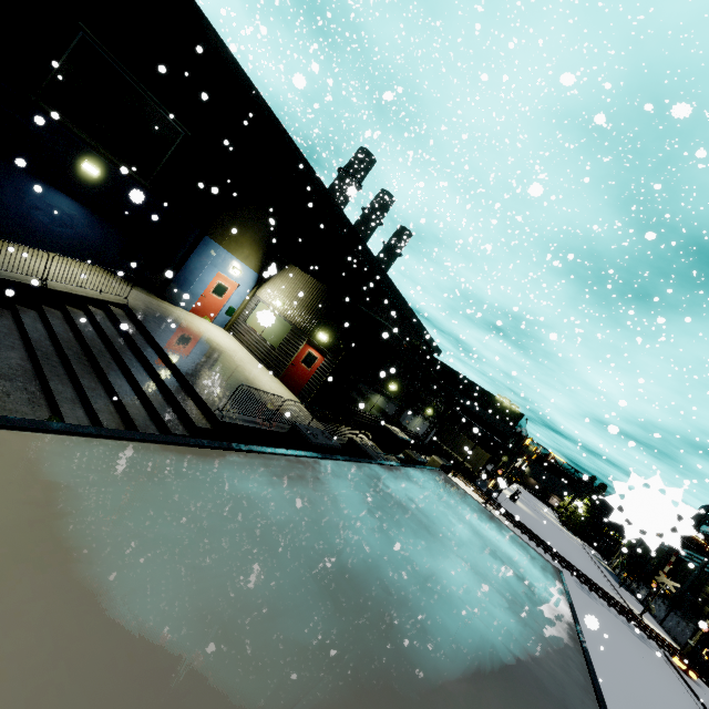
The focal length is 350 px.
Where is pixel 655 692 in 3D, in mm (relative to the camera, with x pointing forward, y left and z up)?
(18125, -15378, -17304)

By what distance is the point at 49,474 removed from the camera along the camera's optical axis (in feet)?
4.21

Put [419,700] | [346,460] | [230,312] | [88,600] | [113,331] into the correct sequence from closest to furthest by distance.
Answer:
[88,600] → [419,700] → [346,460] → [113,331] → [230,312]

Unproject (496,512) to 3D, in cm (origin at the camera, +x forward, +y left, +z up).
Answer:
(1420, -570, -632)

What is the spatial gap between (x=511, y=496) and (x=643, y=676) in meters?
42.5

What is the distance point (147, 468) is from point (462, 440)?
150ft

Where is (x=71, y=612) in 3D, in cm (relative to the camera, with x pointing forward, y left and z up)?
(95, 76, -69)

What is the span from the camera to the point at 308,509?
2.31 meters

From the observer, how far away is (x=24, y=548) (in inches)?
40.0

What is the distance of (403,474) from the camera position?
500 cm

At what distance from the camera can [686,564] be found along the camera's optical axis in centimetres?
4425

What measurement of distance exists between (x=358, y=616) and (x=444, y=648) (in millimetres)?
628

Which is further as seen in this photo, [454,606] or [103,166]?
[103,166]

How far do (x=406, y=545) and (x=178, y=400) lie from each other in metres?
7.73

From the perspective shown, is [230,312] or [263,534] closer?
[263,534]

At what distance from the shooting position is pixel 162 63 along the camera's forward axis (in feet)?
40.0

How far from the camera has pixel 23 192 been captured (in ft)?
37.7

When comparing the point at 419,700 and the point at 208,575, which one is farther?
the point at 419,700

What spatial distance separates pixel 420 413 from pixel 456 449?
2140cm

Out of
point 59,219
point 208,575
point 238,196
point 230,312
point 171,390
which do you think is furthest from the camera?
point 230,312

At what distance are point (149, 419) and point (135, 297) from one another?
736 centimetres

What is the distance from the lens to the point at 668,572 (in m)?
46.8

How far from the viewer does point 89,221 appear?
13.1 metres
